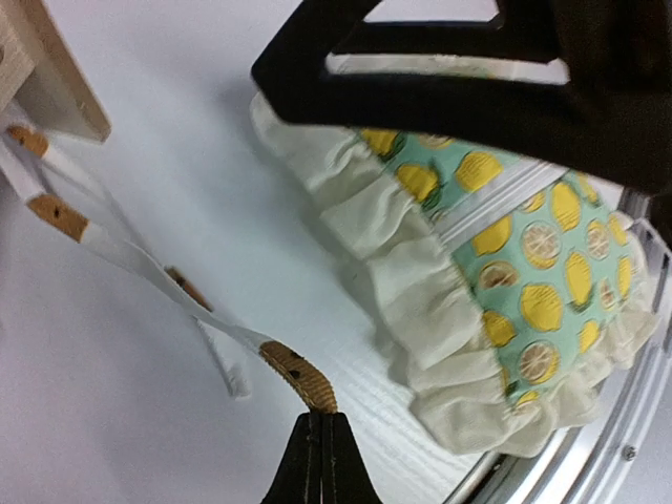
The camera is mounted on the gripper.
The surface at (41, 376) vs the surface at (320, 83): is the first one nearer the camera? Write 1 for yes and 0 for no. 0
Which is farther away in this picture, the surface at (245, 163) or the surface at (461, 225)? It would be the surface at (245, 163).
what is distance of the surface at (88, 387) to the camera Its depth is about 0.152 m.
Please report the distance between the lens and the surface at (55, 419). Maybe 0.143 m.
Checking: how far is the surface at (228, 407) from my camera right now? Somewhere near 0.160 m.
